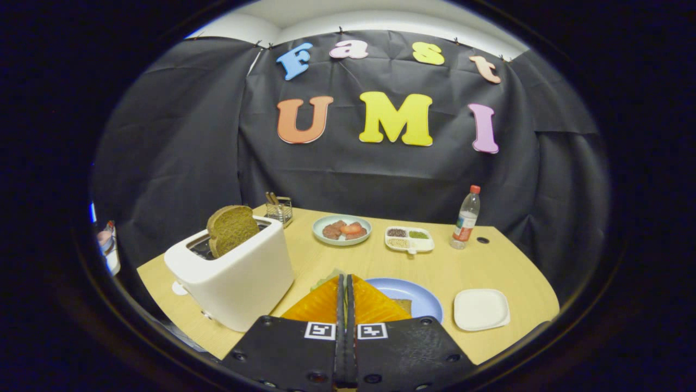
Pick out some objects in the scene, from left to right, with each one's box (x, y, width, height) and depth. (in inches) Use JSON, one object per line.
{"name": "brown bread slice", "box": [207, 205, 52, 53], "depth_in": 8.2}
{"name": "orange letter", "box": [277, 96, 56, 48], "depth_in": 31.6}
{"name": "cooked sausage", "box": [322, 225, 19, 15], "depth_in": 22.6}
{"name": "yellow letter", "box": [359, 91, 74, 55], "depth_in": 28.2}
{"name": "blue plate", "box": [365, 278, 79, 45], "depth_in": 10.1}
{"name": "white divided dish", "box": [384, 226, 50, 28], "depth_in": 19.8}
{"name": "plastic bottle", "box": [450, 185, 30, 64], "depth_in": 17.8}

